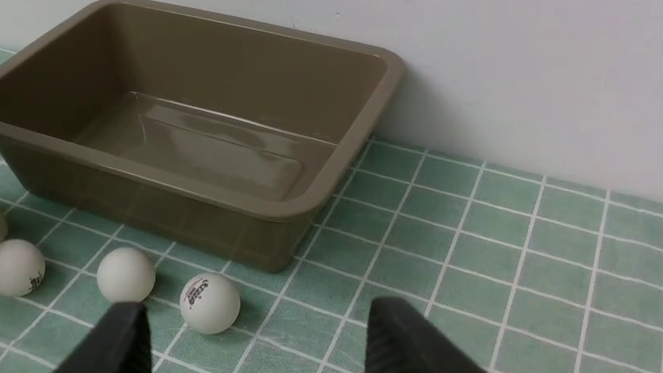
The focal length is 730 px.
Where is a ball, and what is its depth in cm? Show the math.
Location: (208, 303)
Opposite edges: (188, 325), (230, 282)
Span in pixels = √((230 − 188)² + (325 − 282)²) = 60 px
Real span ≈ 3.9 cm
Depth = focal length × real span ÷ span in pixels = 730 × 3.9 ÷ 60 = 47.5 cm
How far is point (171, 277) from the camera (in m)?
0.54
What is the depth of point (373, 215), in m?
0.59
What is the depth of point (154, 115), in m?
0.71
